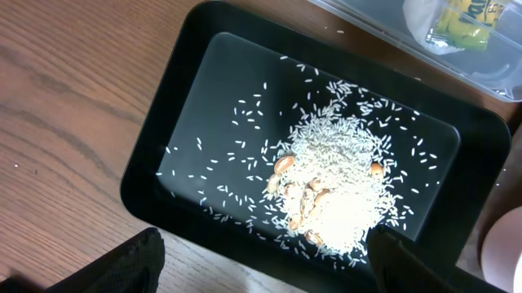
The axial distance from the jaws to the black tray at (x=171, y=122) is 16.0 centimetres.
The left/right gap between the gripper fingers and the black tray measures 8.4 centimetres left.
